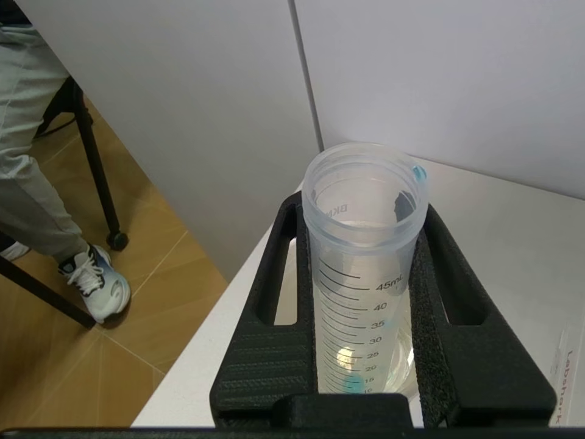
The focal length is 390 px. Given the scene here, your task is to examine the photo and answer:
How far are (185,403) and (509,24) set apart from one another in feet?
0.941

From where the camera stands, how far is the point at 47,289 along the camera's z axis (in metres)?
1.106

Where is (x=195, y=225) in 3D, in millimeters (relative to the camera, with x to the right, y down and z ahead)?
(-209, 13, 879)

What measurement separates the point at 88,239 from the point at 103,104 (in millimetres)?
959

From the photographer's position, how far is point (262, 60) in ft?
1.098

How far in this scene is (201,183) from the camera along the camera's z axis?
659 millimetres

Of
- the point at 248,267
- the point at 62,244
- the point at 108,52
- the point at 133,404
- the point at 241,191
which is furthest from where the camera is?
the point at 62,244

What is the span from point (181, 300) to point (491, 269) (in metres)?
1.067

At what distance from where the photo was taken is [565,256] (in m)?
0.238

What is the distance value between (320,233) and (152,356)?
1.143 m

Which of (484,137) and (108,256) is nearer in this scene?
(484,137)

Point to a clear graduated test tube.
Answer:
(362,263)

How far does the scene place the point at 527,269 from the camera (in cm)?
24.3

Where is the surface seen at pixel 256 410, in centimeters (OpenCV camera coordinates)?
(-0.6, 3.2, 6.6)

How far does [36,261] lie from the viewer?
1401 millimetres

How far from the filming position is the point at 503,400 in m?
0.061

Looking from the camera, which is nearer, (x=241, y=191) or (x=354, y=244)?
(x=354, y=244)

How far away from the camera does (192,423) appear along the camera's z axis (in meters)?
0.238
